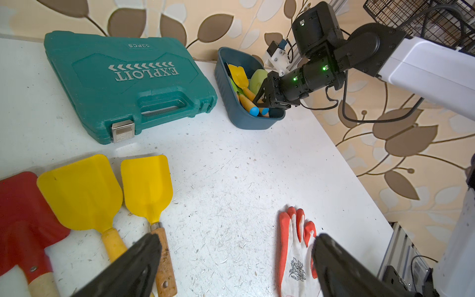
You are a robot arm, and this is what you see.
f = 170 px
<question>How much farther forward along the tool axis is the storage box at column 247, row 120 than the fingertips? Tell me briefly.</question>
<answer>Still 13.0 in.</answer>
<question>Camera view: the storage box at column 247, row 120 left or right of the gripper? Tell me briefly.</question>
<answer>Right!</answer>
